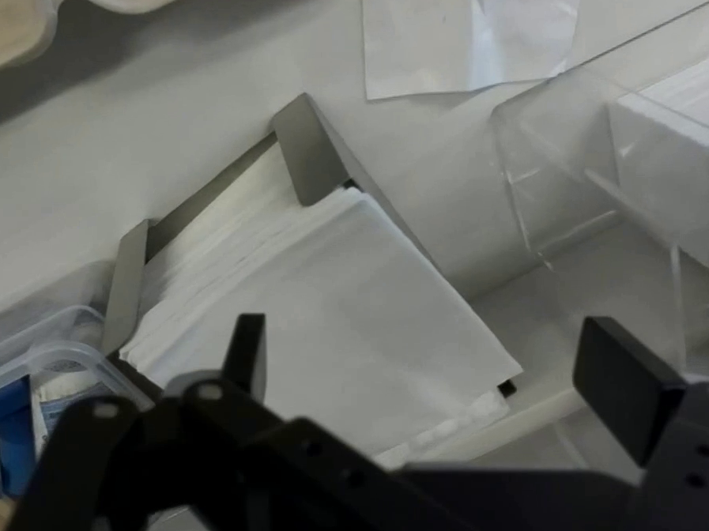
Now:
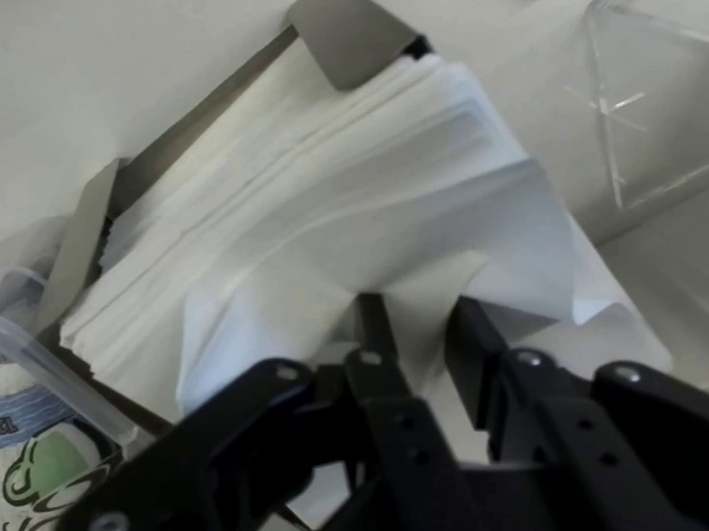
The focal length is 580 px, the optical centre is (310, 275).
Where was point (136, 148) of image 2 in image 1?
[162, 212]
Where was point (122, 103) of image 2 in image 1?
[151, 181]
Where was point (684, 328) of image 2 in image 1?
[568, 345]
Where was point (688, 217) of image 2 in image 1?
[580, 258]
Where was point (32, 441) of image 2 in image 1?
hidden
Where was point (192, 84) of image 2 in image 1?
[202, 167]
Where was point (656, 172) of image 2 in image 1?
[556, 224]
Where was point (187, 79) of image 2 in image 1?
[199, 163]
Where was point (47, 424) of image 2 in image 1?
hidden
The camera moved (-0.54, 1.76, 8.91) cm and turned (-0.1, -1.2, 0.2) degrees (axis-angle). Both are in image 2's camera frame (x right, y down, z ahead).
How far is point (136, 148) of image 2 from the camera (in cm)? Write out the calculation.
Same point in image 1: (162, 212)
Lens distortion: small
With the camera's turn undone = (162, 212) rotated by (0.1, 1.2, -0.2) degrees = (175, 212)
Shift in y = 212 - 148 = 64 px
Pixels from centre = 212 - 275 = -63 px
Depth = (focal length * move down - pixels from centre * move ahead) / shift = (580 * 1.76 - (-63) * 8.91) / 64 = (1020.8 - (-561.33)) / 64 = 1582.13 / 64 = 24.7 cm
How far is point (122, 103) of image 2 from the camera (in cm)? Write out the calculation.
Same point in image 1: (151, 181)
Lens distortion: small
With the camera's turn undone = (151, 181) rotated by (0.1, 1.2, -0.2) degrees = (164, 181)
Shift in y = 181 - 103 = 78 px
Pixels from centre = 181 - 275 = -94 px
Depth = (focal length * move down - pixels from centre * move ahead) / shift = (580 * 1.76 - (-94) * 8.91) / 78 = (1020.8 - (-837.54)) / 78 = 1858.34 / 78 = 23.8 cm
